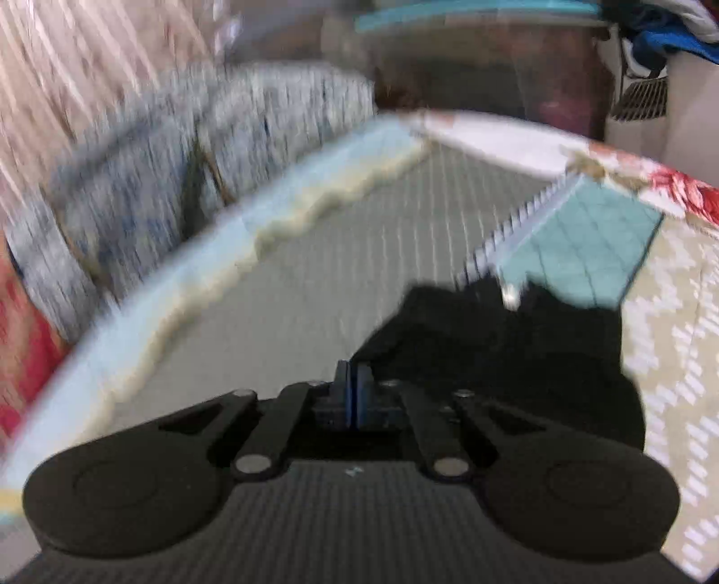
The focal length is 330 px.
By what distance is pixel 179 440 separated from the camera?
5.9cm

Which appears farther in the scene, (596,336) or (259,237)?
(259,237)

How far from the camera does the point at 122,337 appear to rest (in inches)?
11.81

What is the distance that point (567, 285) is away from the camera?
172 millimetres

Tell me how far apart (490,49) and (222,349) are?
17.57 inches

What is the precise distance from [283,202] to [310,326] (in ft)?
0.588

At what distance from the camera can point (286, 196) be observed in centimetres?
36.4

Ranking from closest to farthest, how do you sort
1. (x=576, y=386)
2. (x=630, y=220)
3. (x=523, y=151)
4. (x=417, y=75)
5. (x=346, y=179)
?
(x=576, y=386) → (x=630, y=220) → (x=523, y=151) → (x=346, y=179) → (x=417, y=75)

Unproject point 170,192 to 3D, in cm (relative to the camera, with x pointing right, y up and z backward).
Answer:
(-23.8, 12.6, -38.3)

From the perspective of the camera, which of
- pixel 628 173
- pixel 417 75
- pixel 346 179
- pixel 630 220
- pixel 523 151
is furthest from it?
pixel 417 75

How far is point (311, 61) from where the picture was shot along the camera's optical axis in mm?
605

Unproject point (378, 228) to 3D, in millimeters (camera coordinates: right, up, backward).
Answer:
(22, 50, -278)

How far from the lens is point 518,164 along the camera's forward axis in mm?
272

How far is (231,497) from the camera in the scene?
0.045 meters

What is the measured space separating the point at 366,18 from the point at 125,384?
0.602 meters

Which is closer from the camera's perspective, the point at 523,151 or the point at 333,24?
the point at 523,151

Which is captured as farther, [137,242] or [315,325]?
[137,242]

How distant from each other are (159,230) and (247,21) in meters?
0.812

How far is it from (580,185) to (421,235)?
5.93 inches

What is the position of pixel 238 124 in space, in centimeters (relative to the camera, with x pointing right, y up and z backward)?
(-15.3, 22.1, -39.7)

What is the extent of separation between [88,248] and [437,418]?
45.1cm

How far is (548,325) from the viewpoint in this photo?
157mm

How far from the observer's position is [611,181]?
22.0cm
